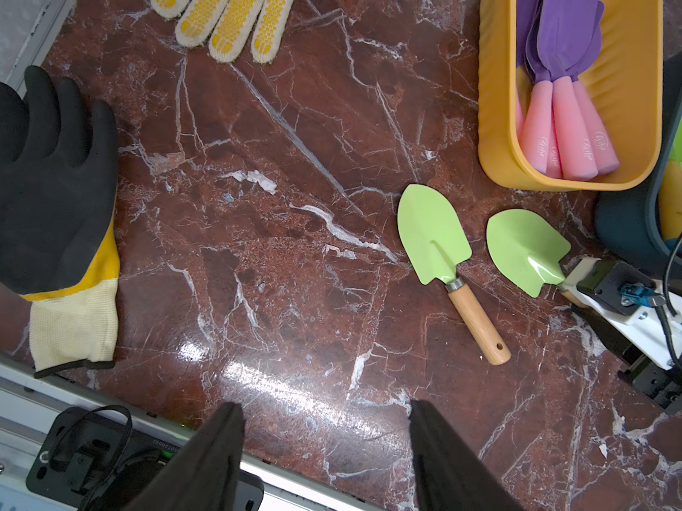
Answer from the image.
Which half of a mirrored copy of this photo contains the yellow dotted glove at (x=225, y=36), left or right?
right

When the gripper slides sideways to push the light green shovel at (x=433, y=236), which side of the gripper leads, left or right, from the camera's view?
right

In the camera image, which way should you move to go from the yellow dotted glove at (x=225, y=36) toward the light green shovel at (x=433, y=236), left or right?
right

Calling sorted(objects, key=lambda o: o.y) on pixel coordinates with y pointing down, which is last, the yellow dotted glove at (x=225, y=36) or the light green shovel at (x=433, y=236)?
the light green shovel

